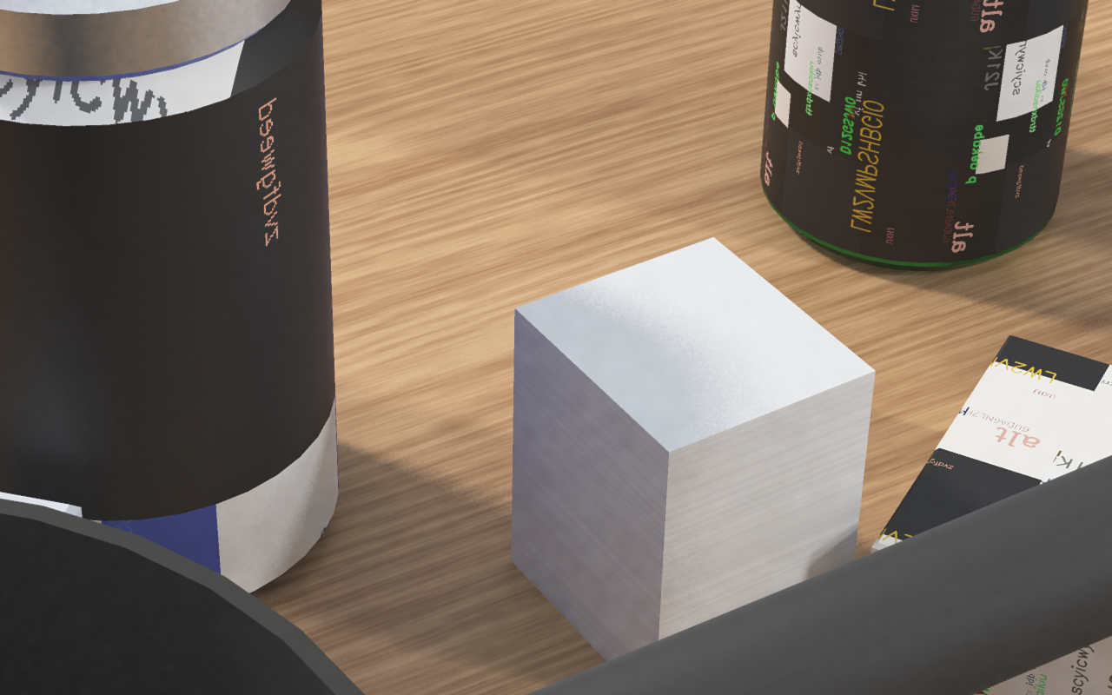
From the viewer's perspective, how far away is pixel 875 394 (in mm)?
553

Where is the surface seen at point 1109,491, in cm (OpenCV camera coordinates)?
(7.1, 1.8, 35.1)

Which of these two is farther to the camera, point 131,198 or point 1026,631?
point 131,198

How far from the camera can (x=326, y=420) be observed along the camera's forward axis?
1.622ft

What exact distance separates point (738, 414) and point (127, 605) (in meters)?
0.122

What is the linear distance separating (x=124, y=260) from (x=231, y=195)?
2.0 centimetres

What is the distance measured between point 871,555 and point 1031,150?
24.1 cm

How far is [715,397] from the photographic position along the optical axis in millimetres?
455

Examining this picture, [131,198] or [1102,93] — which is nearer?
[131,198]

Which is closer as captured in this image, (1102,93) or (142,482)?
(142,482)

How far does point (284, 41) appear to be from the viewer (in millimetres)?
442

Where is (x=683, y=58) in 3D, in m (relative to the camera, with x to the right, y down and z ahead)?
(0.031, -0.070, 0.659)

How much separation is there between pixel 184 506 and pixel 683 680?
15.7 centimetres

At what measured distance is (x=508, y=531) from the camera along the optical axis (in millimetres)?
516

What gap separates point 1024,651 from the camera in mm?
346

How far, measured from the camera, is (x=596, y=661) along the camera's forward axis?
1.600ft

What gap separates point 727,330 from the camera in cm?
47.1

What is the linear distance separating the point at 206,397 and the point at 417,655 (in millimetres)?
64

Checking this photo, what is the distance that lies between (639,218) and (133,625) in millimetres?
252

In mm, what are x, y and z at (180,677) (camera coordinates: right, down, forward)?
(-51, 45, 372)

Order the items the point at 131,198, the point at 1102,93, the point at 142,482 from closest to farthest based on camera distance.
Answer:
the point at 131,198
the point at 142,482
the point at 1102,93

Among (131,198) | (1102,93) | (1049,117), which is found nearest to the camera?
(131,198)

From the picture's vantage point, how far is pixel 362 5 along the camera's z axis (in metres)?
0.677
